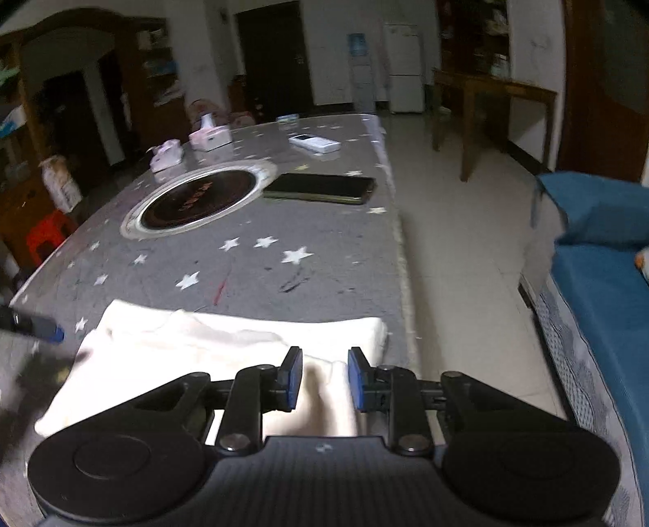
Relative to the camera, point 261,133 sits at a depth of 86.0 centimeters.
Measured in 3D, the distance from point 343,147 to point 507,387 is 86.2 centimeters.
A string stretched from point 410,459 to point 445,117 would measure 444.5 centimeters.
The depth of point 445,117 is 361.5 centimeters.
